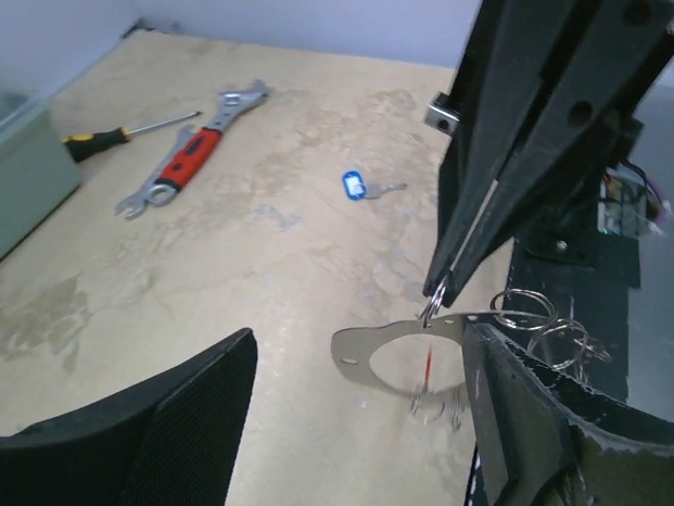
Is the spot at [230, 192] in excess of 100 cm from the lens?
no

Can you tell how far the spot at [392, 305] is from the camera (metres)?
0.452 m

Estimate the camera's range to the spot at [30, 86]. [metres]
0.760 m

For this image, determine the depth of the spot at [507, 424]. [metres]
0.107 m

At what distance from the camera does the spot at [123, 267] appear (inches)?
20.6 in

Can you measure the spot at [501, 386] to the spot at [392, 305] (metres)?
0.339 m

